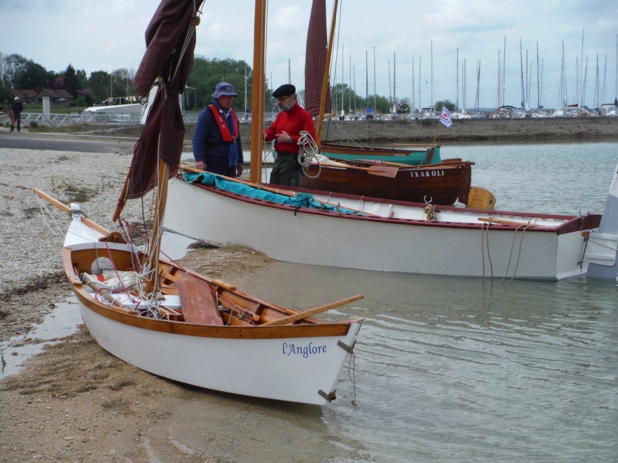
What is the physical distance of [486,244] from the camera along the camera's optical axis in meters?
7.82

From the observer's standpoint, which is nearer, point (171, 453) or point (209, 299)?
point (171, 453)

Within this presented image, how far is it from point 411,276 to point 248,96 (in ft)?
235

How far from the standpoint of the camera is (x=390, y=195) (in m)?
13.0

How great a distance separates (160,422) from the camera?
419cm

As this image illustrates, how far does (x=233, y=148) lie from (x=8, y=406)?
5885 millimetres

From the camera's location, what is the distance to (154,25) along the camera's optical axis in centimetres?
462

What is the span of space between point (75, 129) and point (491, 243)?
33.8 metres

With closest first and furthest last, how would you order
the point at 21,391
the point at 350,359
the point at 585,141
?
the point at 21,391
the point at 350,359
the point at 585,141

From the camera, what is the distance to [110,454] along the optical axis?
3.77 metres

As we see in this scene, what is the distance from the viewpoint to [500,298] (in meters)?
7.44

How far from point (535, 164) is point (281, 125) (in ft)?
80.0

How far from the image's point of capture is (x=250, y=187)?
913 cm

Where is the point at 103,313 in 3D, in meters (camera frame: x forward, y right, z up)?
(4.97, -1.66, -0.66)

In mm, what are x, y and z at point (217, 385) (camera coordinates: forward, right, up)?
(4445, -661, -1114)

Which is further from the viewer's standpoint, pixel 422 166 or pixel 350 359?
pixel 422 166

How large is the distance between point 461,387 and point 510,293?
9.41 ft

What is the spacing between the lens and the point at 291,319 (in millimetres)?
4133

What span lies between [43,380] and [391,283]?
14.8ft

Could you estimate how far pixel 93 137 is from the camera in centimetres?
3097

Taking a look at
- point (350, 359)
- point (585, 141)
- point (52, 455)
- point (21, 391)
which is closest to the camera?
point (52, 455)

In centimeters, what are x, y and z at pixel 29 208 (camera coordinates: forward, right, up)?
(1034, -469, 39)

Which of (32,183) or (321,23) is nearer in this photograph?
(32,183)
